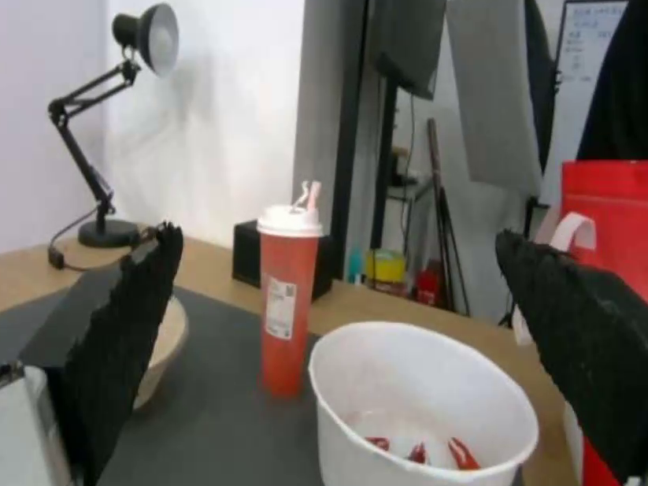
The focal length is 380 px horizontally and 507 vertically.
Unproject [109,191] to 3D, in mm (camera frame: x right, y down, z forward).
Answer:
(-574, -105, 994)

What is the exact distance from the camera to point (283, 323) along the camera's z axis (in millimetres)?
500

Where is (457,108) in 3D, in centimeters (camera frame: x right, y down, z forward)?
(102.7, -78.3, 297.0)

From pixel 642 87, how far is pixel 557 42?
187.6 cm

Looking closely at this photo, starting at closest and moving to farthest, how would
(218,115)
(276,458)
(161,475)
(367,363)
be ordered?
(161,475) < (276,458) < (367,363) < (218,115)

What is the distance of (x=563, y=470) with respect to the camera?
47.9 cm

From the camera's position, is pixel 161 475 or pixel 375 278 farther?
pixel 375 278

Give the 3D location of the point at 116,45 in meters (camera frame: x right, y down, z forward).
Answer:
(-0.651, -0.466, 1.162)

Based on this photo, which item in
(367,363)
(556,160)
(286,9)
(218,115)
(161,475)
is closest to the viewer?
(161,475)

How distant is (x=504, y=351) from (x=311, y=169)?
59.9 cm

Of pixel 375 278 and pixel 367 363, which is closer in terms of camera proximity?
pixel 367 363

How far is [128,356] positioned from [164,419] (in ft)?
1.385

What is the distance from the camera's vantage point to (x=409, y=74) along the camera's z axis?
1094mm

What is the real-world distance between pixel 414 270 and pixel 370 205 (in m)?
1.568

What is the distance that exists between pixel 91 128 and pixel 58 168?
0.139 meters

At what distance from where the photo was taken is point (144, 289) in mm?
93

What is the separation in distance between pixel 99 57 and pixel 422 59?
1052mm

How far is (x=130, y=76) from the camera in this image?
913 mm

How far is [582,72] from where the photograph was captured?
2.381m

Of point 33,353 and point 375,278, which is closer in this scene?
point 33,353

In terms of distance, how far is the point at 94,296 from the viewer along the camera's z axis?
8.2 cm

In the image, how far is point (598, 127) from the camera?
1123 millimetres

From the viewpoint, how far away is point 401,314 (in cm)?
83.2
